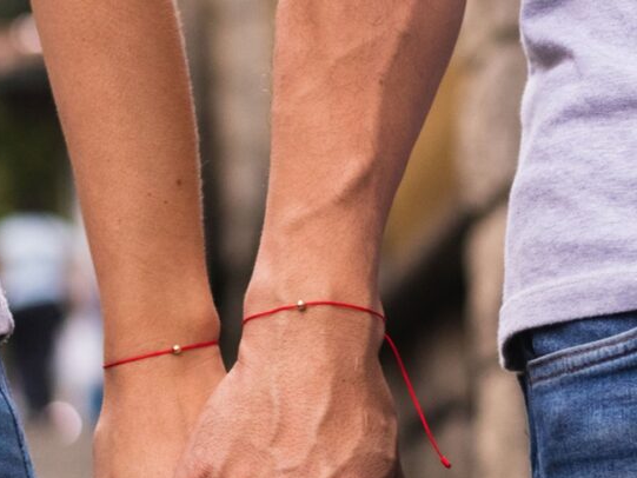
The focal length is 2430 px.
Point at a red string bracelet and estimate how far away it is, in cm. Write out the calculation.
Pixel: (386, 339)
Endpoints: (299, 299), (450, 462)
Apparent size = sqrt((450 - 299)^2 + (462 - 299)^2) = 222 px
Physical size: about 10.0 cm
Distance from the camera = focal length * physical size / apparent size = 2430 * 10.0 / 222 = 109.5 cm
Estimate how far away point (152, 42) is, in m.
1.201
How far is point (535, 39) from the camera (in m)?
1.039
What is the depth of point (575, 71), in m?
1.013
